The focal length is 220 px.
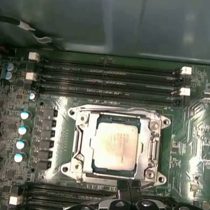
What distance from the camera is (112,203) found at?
0.112m

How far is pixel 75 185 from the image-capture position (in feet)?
0.684

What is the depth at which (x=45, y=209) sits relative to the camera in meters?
0.206

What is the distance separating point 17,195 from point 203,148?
17.9cm

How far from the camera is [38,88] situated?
0.706 ft

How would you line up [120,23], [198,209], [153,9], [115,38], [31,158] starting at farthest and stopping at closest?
1. [31,158]
2. [115,38]
3. [120,23]
4. [153,9]
5. [198,209]

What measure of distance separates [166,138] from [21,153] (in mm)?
143

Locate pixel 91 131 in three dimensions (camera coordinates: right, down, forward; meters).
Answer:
(-0.012, 0.025, 0.208)

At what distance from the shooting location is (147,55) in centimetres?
21.5

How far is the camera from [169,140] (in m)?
0.210

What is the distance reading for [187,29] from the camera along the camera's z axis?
0.157 metres

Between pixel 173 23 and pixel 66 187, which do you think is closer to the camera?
pixel 173 23

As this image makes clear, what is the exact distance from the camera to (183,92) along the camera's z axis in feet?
0.646

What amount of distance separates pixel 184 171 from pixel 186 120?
0.162 feet

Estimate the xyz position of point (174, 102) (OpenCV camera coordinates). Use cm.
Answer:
(6.8, -0.2, 20.8)

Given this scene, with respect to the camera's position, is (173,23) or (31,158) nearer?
(173,23)

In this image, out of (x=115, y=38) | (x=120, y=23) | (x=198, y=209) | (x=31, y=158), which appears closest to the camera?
(x=198, y=209)

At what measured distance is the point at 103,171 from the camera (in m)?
0.207

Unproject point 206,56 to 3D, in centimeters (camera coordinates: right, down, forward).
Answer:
(9.8, -4.6, 20.2)

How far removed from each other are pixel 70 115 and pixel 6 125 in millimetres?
65

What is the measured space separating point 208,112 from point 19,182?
0.199 metres

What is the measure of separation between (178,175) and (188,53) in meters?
0.117
